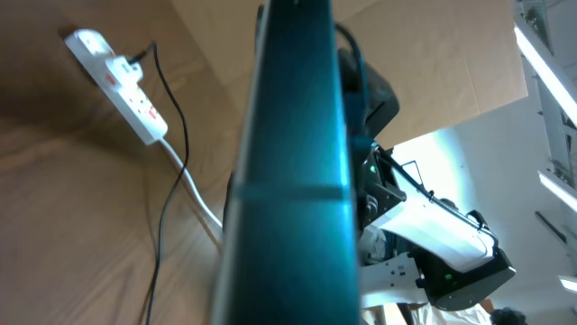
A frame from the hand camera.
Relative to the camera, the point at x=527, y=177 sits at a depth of 3646mm.
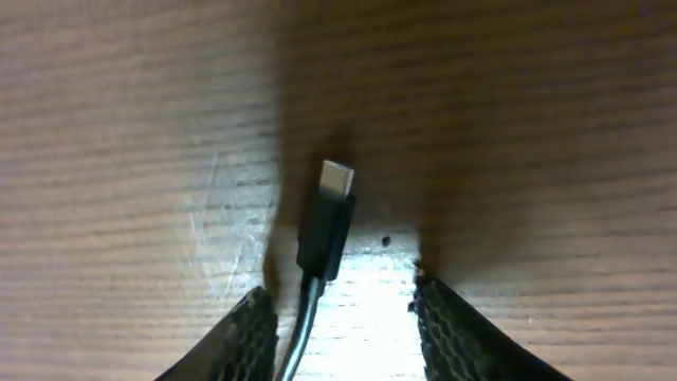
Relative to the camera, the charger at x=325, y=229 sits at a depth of 84mm.
